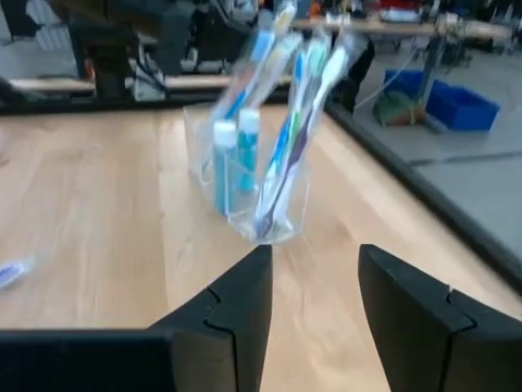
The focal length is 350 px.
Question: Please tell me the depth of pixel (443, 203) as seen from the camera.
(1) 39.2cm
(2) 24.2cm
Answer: 1

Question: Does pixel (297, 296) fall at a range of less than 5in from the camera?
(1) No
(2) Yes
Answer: 1

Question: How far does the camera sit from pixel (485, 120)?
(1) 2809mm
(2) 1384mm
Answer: 1

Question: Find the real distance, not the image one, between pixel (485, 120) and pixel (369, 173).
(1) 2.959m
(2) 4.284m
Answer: 1

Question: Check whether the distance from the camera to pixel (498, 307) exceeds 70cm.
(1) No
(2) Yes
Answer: 1

